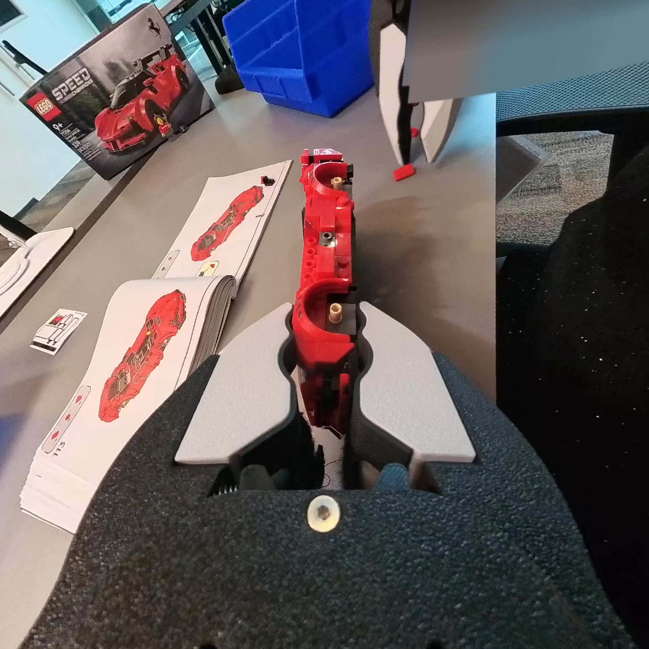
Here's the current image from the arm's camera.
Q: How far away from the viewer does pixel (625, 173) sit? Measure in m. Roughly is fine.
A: 0.17
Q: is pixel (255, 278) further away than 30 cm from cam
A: No
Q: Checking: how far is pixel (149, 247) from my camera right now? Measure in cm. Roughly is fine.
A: 34
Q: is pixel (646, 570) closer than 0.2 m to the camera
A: Yes
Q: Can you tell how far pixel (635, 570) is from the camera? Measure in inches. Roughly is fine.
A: 4
